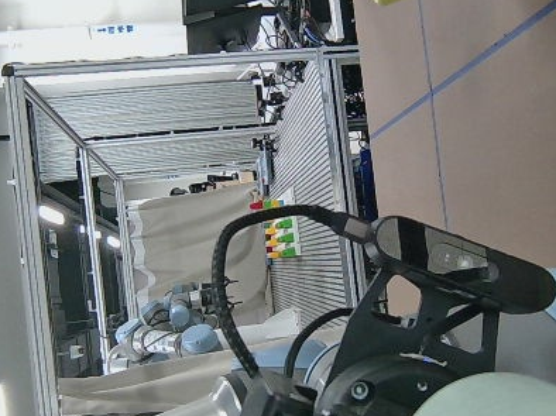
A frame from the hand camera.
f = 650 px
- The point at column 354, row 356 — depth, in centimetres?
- 29.6 cm
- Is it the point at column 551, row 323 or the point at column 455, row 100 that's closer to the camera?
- The point at column 551, row 323
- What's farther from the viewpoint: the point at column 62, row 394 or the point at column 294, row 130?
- The point at column 294, row 130
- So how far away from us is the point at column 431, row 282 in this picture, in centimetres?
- 30.6 cm
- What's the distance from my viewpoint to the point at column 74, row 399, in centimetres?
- 180.4 cm
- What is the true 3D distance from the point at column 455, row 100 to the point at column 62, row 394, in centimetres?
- 139.0 cm
